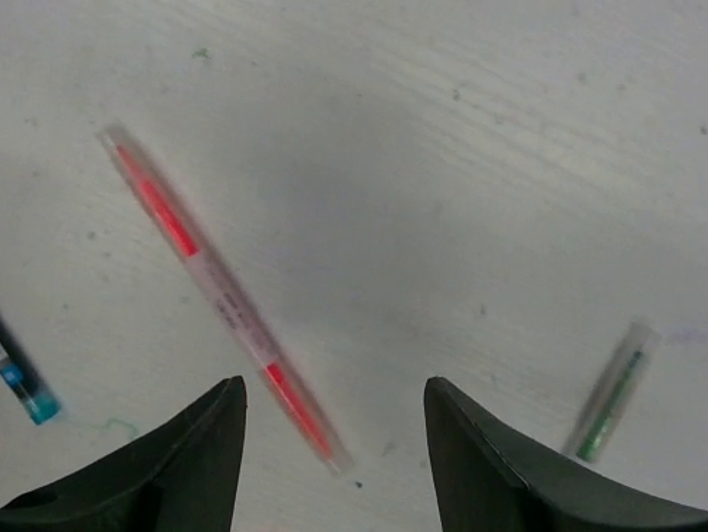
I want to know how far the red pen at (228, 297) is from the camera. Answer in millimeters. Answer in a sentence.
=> The distance from the camera to the red pen at (228, 297) is 208 millimeters.
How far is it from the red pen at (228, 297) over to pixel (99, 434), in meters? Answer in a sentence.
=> The actual distance between the red pen at (228, 297) and pixel (99, 434) is close to 0.083 meters.
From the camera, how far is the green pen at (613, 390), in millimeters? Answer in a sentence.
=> The z-distance from the camera to the green pen at (613, 390) is 210 millimeters.
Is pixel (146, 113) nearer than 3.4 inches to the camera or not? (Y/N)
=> N.
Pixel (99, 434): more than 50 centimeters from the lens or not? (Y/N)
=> N.
